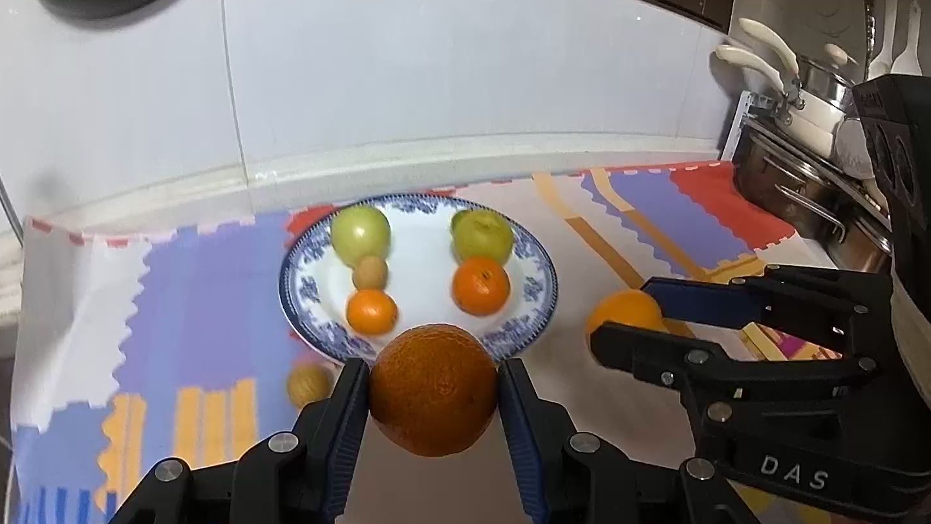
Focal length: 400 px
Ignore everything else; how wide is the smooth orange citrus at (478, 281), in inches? 1.6 in wide.
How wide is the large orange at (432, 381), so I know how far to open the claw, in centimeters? Around 3.6 cm, I'd say.
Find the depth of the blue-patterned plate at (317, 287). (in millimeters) Its depth is about 295 mm.
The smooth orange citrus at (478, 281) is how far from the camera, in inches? The depth is 10.7 in.
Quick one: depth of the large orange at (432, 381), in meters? Maybe 0.101 m.
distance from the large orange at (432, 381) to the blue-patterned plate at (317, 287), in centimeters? The distance is about 21.4 cm.
